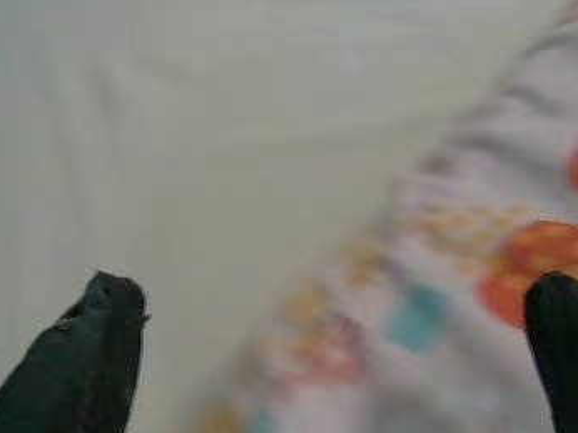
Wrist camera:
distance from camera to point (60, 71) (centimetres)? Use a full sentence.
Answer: The distance between the lens and point (60, 71) is 51.5 cm.
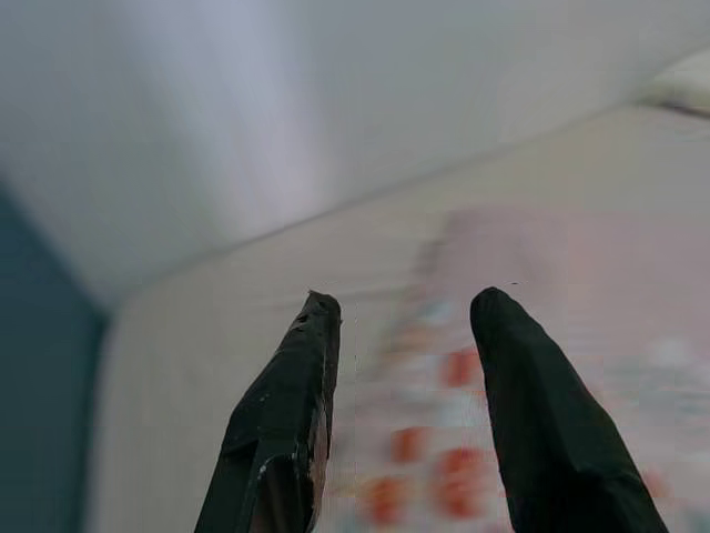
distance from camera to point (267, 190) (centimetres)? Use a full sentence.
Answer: The distance between the lens and point (267, 190) is 84.1 cm.
